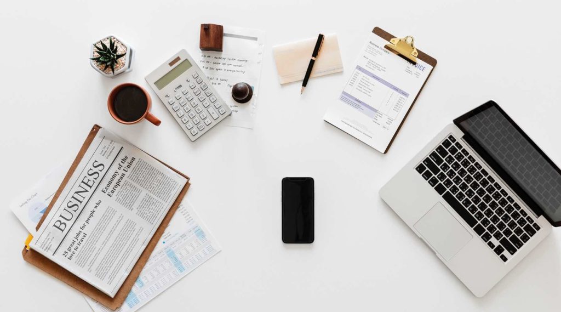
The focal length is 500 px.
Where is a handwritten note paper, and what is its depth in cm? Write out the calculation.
Pixel: (236, 71)
Endpoints: (236, 27), (236, 125)
Size in the image = 125 - 27 = 98 px
Actual size ≈ 21.2 cm
Depth = focal length × actual size / size in the image = 500 × 21.2 / 98 = 108.2 cm
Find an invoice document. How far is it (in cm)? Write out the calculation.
Pixel: (377, 95)
Endpoints: (354, 136), (398, 56)
Size in the image = √((398 - 354)² + (136 - 56)²) = 91 px
Actual size ≈ 19.4 cm
Depth = focal length × actual size / size in the image = 500 × 19.4 / 91 = 106.6 cm
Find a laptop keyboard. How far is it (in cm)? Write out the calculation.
Pixel: (478, 197)
Endpoints: (433, 150), (522, 244)
Size in the image = √((522 - 433)² + (244 - 150)²) = 129 px
Actual size ≈ 26.8 cm
Depth = focal length × actual size / size in the image = 500 × 26.8 / 129 = 103.9 cm
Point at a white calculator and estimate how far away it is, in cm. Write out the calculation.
Pixel: (188, 95)
Endpoints: (164, 63), (212, 126)
Size in the image = √((212 - 164)² + (126 - 63)²) = 79 px
Actual size ≈ 16.8 cm
Depth = focal length × actual size / size in the image = 500 × 16.8 / 79 = 106.3 cm
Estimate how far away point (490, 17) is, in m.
1.08
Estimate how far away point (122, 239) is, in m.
1.08
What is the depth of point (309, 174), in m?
1.08
